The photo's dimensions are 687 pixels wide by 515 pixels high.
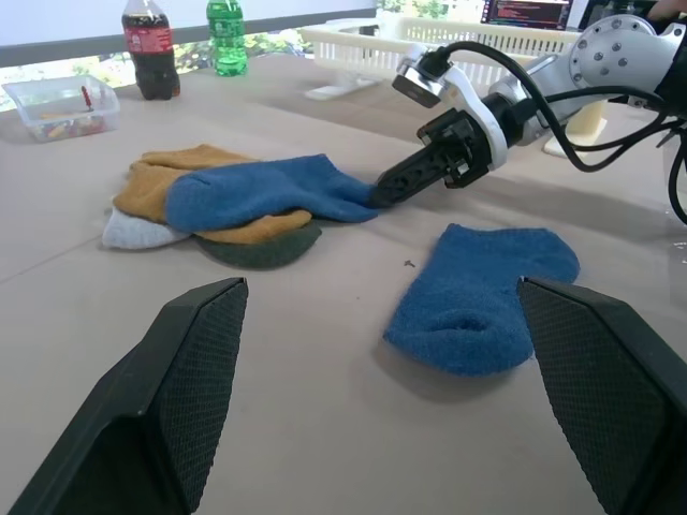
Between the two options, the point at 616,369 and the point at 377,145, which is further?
the point at 377,145

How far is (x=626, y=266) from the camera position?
295 mm

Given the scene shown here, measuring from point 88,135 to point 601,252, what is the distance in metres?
0.527

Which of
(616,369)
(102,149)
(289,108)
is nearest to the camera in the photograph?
(616,369)

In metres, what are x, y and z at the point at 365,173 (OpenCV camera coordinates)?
(0.020, -0.086, 0.409)

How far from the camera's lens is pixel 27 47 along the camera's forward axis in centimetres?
63.2

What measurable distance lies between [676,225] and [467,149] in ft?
0.620

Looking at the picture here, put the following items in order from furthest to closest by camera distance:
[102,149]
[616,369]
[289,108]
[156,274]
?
1. [289,108]
2. [102,149]
3. [156,274]
4. [616,369]

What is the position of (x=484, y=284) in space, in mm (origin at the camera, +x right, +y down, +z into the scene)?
(88, 15, 267)

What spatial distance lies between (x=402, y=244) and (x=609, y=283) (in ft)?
0.464

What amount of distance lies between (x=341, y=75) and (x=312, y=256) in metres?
0.469

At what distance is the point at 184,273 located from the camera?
0.276 meters

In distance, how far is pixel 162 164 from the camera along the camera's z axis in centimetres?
36.6

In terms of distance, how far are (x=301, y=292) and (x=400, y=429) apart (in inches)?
4.30

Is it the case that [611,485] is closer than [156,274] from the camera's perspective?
Yes

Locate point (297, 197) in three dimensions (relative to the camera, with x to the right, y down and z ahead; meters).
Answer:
(-0.035, -0.048, 0.317)

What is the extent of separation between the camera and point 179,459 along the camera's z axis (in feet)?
0.211

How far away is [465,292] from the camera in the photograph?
25.7 cm

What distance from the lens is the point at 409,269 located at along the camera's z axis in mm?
288

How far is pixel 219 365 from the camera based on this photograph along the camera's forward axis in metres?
0.082

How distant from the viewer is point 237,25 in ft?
2.230

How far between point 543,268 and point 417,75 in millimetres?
161

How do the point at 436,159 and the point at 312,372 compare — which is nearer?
the point at 312,372
